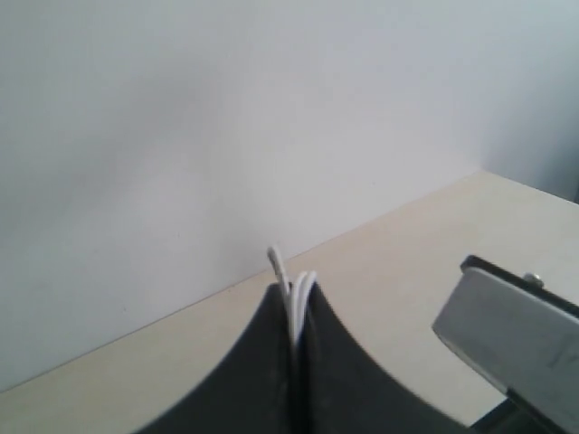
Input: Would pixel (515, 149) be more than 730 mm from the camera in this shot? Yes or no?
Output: yes
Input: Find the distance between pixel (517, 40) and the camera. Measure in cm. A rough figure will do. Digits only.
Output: 87
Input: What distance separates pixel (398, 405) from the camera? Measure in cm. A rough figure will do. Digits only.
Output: 6
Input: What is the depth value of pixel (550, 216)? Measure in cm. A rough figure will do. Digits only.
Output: 85
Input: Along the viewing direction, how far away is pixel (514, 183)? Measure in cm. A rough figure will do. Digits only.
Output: 97
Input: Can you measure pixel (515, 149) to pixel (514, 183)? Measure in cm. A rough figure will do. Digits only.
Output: 13
